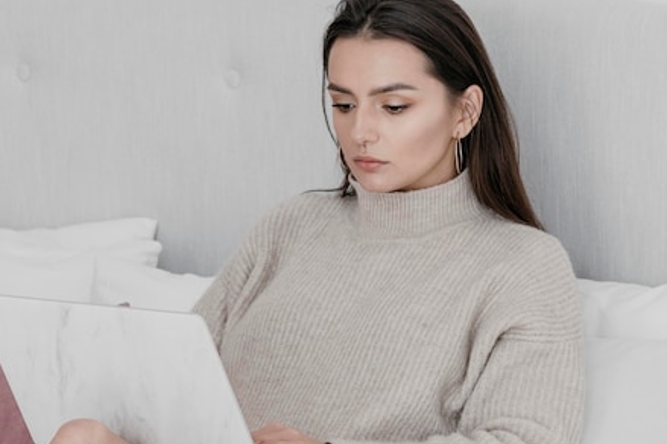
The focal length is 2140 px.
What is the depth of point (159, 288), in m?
2.924
